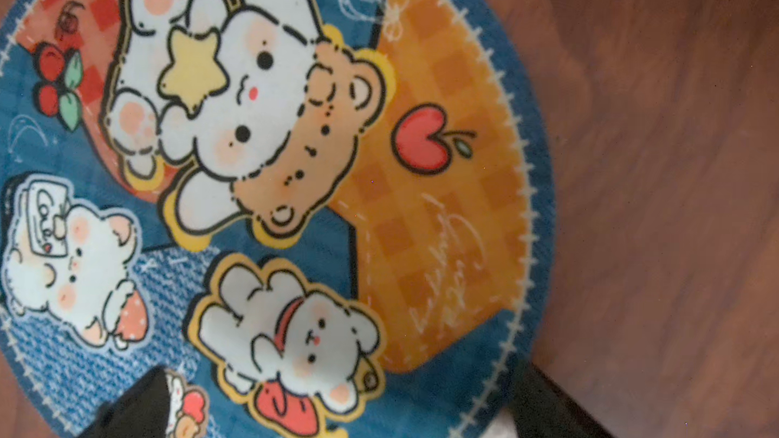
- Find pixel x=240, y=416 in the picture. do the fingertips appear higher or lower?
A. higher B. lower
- A.
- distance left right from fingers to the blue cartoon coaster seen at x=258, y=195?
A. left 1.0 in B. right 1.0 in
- A.
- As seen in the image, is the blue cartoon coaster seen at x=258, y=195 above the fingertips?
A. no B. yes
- B.
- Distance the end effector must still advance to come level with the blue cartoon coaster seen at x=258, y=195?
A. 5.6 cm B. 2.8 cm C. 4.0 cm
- B.
